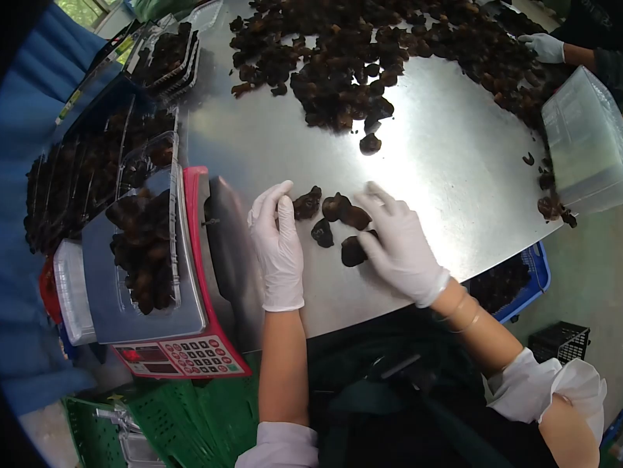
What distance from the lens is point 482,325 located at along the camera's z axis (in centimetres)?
22.7

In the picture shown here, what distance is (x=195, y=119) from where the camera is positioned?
72.9cm

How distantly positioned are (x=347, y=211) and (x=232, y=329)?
23.5 cm

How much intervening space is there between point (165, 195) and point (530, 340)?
5.475 ft

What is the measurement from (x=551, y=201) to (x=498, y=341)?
28.2cm

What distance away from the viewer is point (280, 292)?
0.932 feet

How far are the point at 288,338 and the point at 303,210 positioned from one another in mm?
169

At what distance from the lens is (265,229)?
11.26 inches

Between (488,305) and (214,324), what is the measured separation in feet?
3.397

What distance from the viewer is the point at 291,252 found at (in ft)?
0.918

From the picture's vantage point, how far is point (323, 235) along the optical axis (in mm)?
322

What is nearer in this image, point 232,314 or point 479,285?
point 232,314

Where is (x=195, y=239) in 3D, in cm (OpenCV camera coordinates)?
(-14.9, 0.7, 28.3)

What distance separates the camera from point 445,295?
0.777ft

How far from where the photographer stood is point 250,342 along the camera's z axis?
1.150 ft

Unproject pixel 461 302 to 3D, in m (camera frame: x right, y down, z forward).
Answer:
(0.177, 0.082, 0.236)

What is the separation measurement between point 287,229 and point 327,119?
0.189 meters

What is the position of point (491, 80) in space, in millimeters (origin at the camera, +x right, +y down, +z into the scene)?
(360, -324, 309)

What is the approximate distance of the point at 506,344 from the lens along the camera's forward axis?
0.696 feet

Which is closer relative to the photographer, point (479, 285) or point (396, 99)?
point (396, 99)
